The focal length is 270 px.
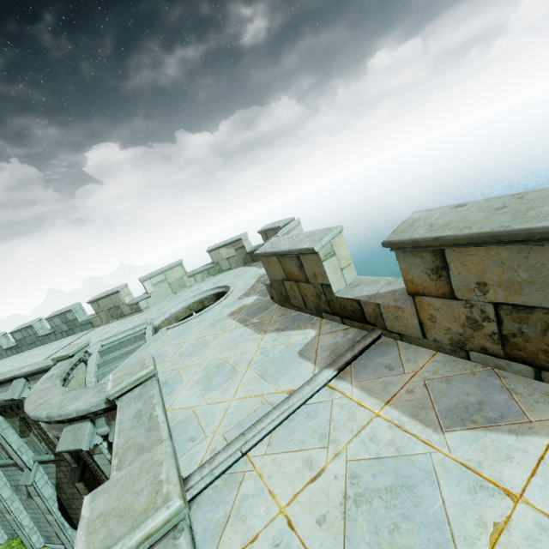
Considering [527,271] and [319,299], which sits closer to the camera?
[527,271]

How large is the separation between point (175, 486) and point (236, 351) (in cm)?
296

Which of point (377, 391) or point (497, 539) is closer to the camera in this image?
point (497, 539)

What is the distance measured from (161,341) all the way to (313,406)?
592cm

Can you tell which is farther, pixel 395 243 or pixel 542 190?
pixel 395 243

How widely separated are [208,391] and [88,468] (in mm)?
12686

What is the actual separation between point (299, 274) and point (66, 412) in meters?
5.54

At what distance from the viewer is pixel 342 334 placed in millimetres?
4434

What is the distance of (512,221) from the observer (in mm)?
2109

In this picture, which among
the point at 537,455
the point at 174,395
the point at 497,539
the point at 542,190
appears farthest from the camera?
the point at 174,395

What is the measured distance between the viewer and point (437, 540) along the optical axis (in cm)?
175

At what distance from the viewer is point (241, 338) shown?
5863 mm

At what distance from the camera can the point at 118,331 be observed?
11492mm

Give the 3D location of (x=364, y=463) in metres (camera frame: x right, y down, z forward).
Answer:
(0.78, 1.64, 2.38)

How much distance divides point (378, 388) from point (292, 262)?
8.91ft

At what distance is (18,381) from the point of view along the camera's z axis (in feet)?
36.6

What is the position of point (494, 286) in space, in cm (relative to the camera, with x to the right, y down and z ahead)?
(191, 10, 238)

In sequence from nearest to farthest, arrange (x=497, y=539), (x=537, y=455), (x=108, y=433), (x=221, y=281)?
(x=497, y=539) < (x=537, y=455) < (x=108, y=433) < (x=221, y=281)

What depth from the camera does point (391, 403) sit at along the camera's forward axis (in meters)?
2.84

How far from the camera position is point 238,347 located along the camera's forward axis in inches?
216

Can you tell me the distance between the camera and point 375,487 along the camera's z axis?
217cm

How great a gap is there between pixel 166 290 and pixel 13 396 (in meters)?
7.00

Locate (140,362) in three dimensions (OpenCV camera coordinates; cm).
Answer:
(-284, 186, 580)
